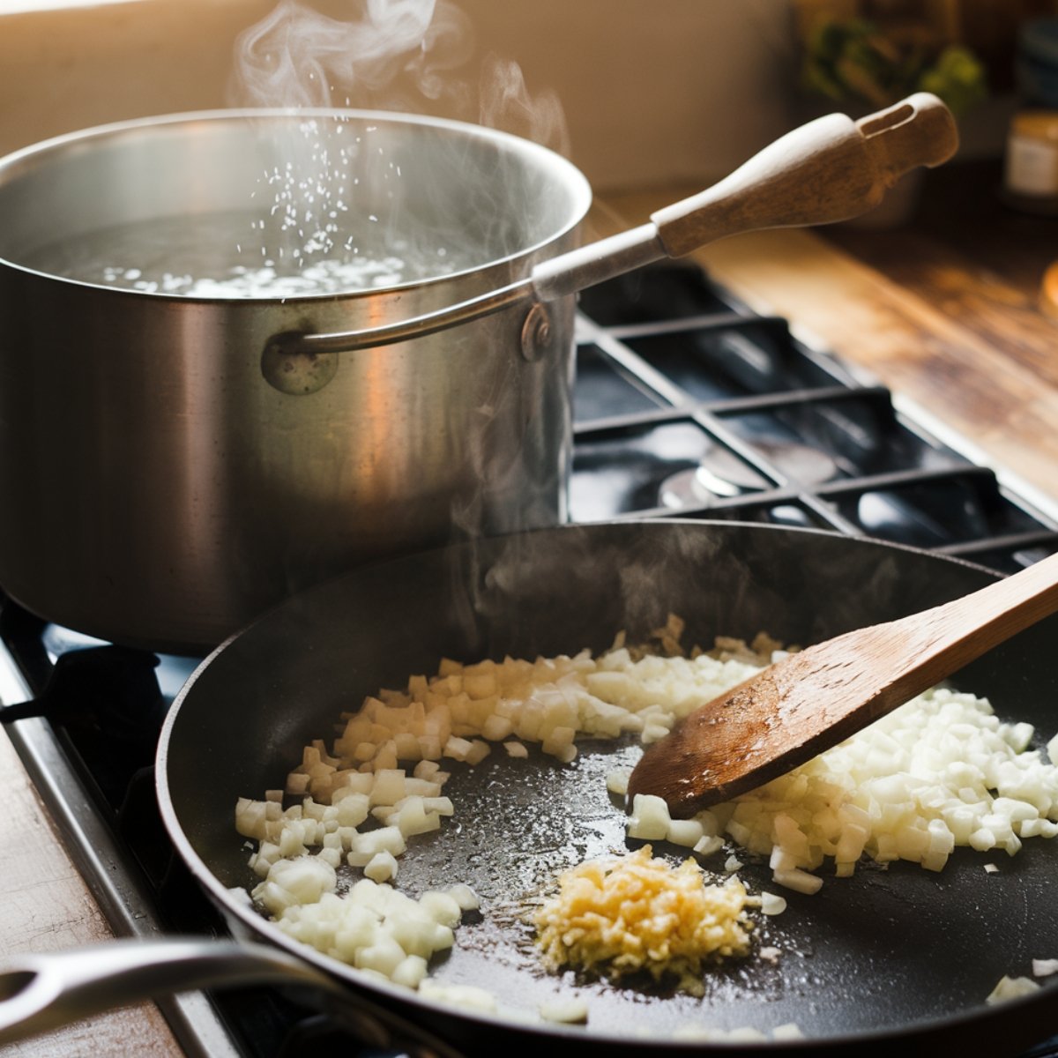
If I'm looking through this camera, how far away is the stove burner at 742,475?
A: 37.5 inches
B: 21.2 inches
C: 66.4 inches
A

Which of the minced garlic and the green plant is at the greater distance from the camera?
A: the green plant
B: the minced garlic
A

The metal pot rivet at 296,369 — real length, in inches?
1.0 inches

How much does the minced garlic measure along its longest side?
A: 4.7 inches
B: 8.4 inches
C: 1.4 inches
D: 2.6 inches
D

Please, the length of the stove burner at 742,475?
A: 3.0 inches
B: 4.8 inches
A

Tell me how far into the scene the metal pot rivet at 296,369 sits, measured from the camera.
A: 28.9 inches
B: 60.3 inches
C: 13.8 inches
A

